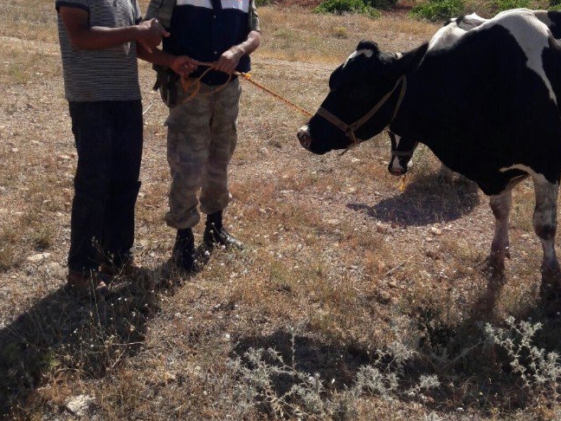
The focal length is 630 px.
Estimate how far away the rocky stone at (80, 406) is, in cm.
300.0
